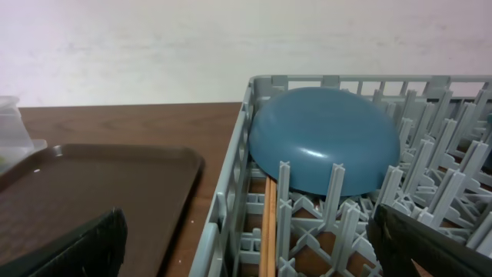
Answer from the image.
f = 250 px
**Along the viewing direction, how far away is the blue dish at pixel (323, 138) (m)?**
0.276 meters.

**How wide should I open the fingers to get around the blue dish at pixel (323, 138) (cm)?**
18.0 centimeters.

